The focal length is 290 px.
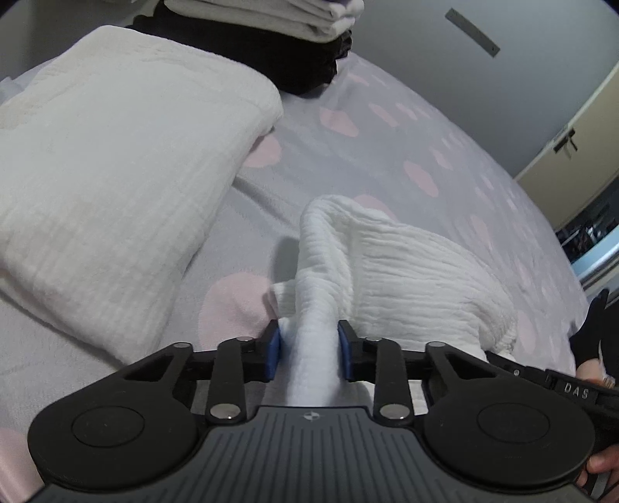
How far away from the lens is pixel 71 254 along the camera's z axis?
0.312 ft

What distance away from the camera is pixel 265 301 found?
17.2cm

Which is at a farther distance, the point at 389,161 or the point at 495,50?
the point at 495,50

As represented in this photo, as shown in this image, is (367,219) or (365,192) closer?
(367,219)

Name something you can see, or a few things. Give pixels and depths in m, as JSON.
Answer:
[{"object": "white crinkled cotton garment", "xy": [406, 267], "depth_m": 0.156}]

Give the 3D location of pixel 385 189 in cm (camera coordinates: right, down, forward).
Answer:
(8.8, -7.9, 32.1)

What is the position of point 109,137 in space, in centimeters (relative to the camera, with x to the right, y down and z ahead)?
(-11.7, -7.0, 12.8)

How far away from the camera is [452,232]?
13.92 inches

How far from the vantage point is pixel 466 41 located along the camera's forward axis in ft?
4.047

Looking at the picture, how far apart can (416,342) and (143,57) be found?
0.327 m

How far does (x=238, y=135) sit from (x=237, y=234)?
7.1cm

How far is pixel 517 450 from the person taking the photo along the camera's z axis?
0.123 feet

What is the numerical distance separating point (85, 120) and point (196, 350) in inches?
6.23

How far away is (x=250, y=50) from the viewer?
0.302m

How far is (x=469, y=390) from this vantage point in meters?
0.061

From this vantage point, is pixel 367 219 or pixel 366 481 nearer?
pixel 366 481

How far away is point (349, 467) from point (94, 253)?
0.125m

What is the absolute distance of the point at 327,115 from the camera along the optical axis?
14.37 inches
